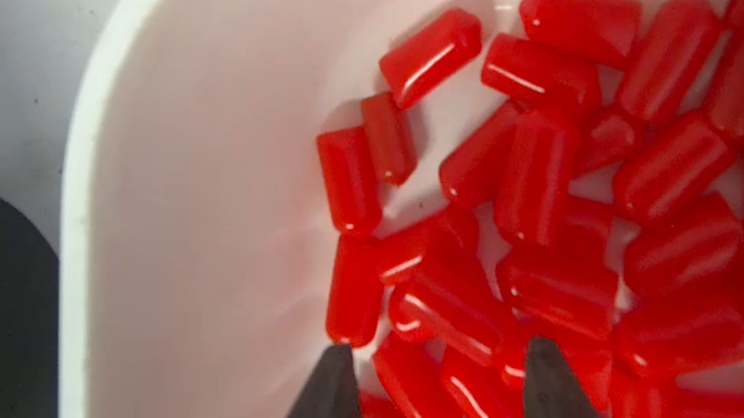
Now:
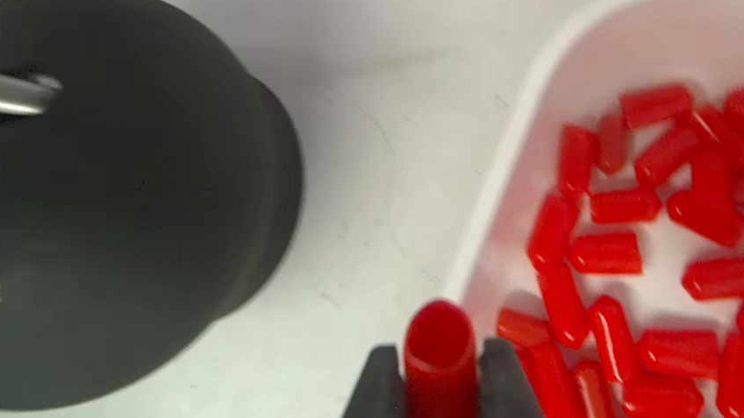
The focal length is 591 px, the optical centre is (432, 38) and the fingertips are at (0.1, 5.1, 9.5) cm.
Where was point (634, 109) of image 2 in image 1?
[399, 73]
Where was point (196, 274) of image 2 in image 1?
out of view
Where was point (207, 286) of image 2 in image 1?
out of view
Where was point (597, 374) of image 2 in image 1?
out of view
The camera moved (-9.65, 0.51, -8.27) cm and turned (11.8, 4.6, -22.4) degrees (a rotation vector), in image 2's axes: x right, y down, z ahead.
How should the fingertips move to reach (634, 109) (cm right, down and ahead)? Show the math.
Match in image 1: (399, 73)
Lens distortion: small
Without the rotation = (399, 73) rotated by (-11.8, -4.6, 22.4) degrees = (315, 171)
Parallax in x = 315 - 634 = -319 px
Pixels from centre = 315 - 432 = -117 px
Depth = (focal length * move right - pixels from centre * move ahead) / parallax = (591 * (-9.65) - (-117) * (-8.27)) / (-319) = (-5703.15 - 967.59) / (-319) = -6670.74 / (-319) = 20.9 cm
Right of the camera: about 7.2 cm
Down from the camera: about 2.3 cm
Offset = (right, down, depth) - fingertips = (7.2, 2.3, 20.9) - (0.1, 5.1, 9.5) = (7.1, -2.8, 11.4) cm
Between the fingers? no
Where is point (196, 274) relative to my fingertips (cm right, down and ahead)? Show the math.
Match in image 1: out of view, so can't triangulate
Depth: about 16.3 cm
Right of the camera: about -6.5 cm
Down from the camera: about 6.1 cm
Offset = (right, down, depth) - fingertips = (-6.5, 6.1, 16.3) - (0.1, 5.1, 9.5) = (-6.6, 1.0, 6.8) cm
Between the fingers? no
